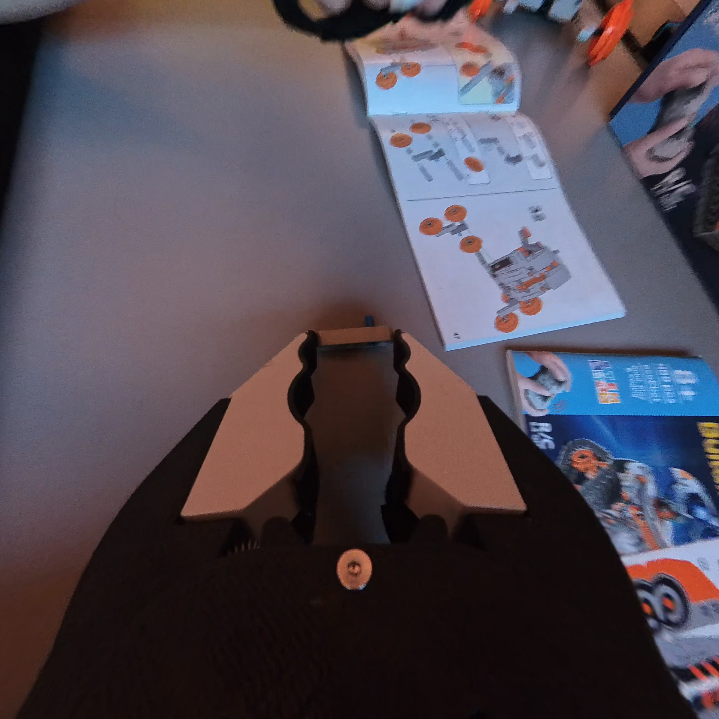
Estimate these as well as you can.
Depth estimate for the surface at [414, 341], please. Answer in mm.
123
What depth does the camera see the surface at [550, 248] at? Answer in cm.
20.0
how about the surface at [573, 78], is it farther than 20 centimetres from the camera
Yes.
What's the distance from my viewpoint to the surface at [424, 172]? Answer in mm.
202
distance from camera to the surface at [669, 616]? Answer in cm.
13.5
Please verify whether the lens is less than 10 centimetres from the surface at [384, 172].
No.
